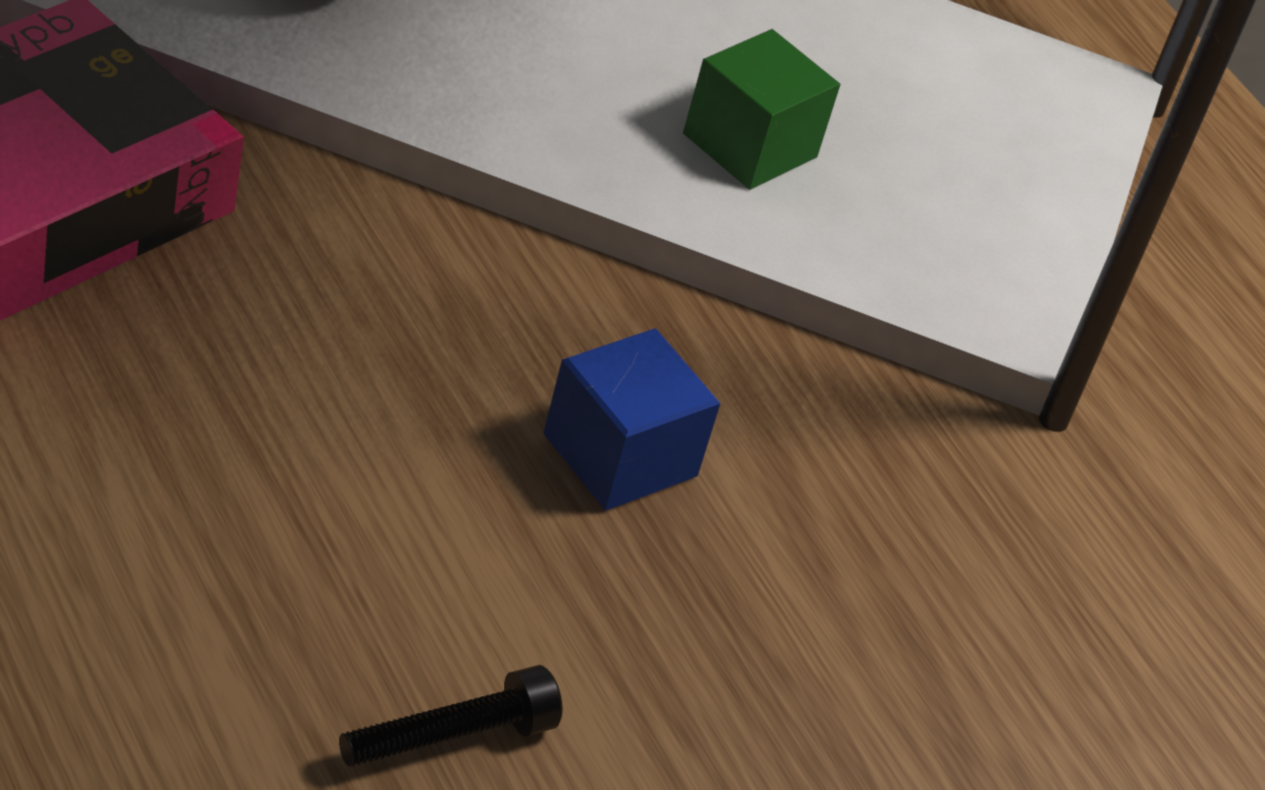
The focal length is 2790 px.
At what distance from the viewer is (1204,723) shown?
0.688m

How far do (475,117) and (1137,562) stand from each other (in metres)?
0.219

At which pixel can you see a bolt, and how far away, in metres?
[514, 704], 0.636 metres

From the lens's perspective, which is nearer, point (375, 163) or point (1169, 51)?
point (375, 163)

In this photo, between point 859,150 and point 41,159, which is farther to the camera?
point 859,150

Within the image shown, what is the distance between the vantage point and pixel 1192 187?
83.9cm

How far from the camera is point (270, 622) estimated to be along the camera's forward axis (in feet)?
2.141

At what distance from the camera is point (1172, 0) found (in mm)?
2502

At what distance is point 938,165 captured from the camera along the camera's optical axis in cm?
80.2

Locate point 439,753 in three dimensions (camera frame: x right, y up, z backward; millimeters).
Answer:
(-44, -82, -635)

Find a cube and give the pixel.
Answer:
(631,418)

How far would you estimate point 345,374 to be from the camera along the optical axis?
714 millimetres

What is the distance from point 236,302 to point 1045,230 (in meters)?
0.231

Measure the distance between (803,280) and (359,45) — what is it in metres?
0.145

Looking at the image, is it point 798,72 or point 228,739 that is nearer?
point 228,739

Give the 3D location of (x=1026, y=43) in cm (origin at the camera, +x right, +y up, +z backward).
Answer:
(12.0, 10.7, -85.3)

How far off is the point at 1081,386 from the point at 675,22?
0.571 ft

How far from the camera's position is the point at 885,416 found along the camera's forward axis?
2.437 feet

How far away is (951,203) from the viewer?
0.791 m
